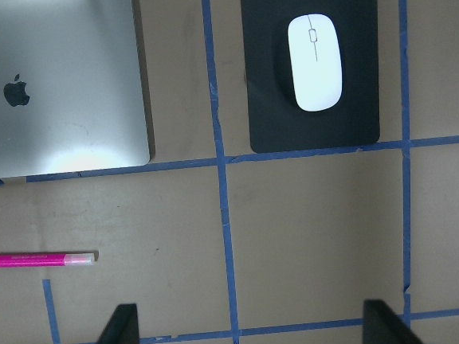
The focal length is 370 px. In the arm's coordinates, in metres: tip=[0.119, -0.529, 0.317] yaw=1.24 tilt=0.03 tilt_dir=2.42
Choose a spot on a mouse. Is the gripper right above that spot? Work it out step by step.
Mouse: at (315, 63)
Where the gripper would land: (228, 199)
Gap right in the picture: about 0.105 m
Gap up in the picture: about 0.164 m
Picture right, in the arm's axes = (cos(yaw), sin(yaw)) = (cos(1.24), sin(1.24)) = (0.325, 0.946)
Picture up, in the arm's axes = (-sin(yaw), cos(yaw)) = (-0.946, 0.325)
Move = gap right * picture right + gap up * picture up = 0.105 * (0.325, 0.946) + 0.164 * (-0.946, 0.325) = (-0.121, 0.153) m
New position = tip + move = (0.119, -0.529) + (-0.121, 0.153) = (-0.002, -0.376) m
Distance to move = sqrt((-0.121)^2 + 0.153^2) = 0.195 m
Lined up (within 0.02 m)? 0.195 >= 0.02, so no
